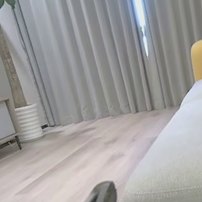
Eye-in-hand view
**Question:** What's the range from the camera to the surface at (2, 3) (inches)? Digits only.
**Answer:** 135.2

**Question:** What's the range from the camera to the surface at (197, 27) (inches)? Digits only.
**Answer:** 137.6

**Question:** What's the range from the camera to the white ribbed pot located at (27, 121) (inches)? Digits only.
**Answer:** 137.3

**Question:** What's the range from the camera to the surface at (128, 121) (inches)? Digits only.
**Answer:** 131.4

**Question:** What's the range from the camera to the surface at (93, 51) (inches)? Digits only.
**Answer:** 155.7

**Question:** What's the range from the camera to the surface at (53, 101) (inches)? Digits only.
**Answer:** 166.1

